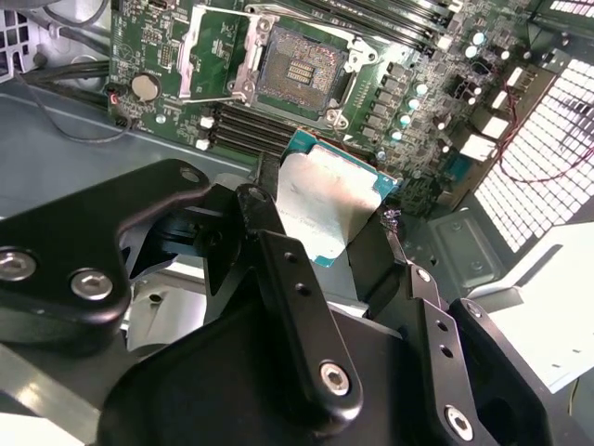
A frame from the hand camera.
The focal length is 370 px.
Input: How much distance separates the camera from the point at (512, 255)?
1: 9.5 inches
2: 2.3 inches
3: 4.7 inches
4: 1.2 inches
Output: 1
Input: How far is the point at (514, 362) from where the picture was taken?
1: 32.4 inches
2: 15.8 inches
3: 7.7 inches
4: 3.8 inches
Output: 4
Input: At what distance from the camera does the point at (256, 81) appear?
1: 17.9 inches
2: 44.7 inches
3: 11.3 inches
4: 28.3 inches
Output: 3
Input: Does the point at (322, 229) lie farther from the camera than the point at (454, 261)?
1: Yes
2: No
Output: 2
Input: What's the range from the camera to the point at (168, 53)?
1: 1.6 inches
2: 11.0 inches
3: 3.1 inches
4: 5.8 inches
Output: 2
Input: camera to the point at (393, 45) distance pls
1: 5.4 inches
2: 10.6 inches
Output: 2
